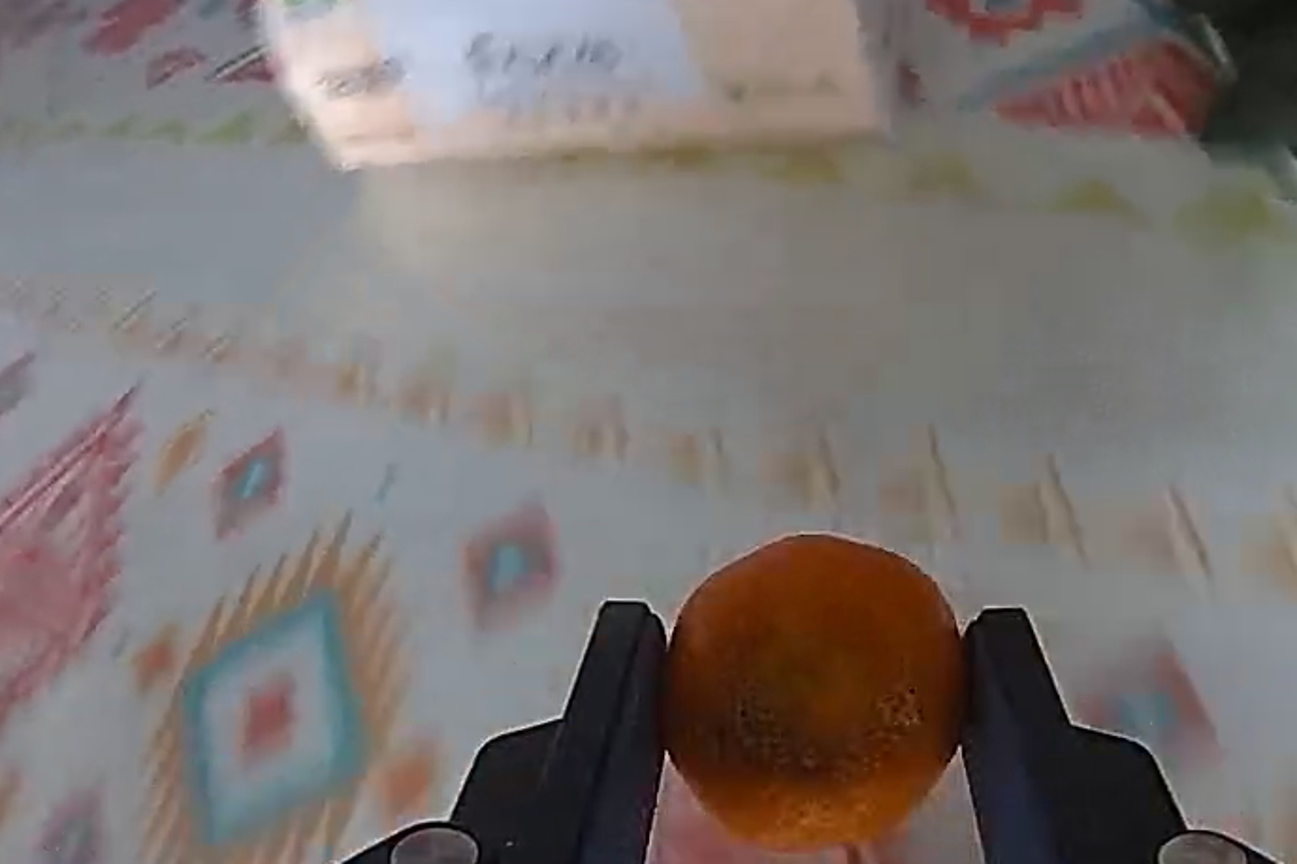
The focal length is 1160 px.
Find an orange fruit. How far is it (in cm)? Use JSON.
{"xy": [814, 682], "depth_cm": 11.0}
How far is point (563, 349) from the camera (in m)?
0.230
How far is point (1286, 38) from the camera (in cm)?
18.8
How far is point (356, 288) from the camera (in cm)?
25.6
